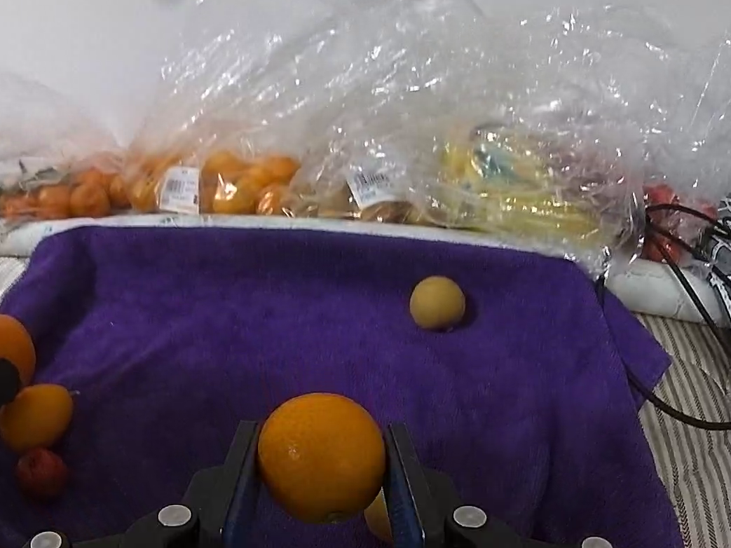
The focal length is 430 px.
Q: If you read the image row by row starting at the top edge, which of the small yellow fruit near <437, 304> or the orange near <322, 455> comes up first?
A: the small yellow fruit
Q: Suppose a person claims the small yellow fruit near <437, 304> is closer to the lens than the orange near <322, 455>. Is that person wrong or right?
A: wrong
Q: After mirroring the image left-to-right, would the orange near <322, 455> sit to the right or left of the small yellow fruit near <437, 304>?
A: right
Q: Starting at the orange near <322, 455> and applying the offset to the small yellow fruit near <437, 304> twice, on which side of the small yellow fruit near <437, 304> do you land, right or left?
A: right
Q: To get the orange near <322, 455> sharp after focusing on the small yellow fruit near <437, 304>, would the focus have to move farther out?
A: no
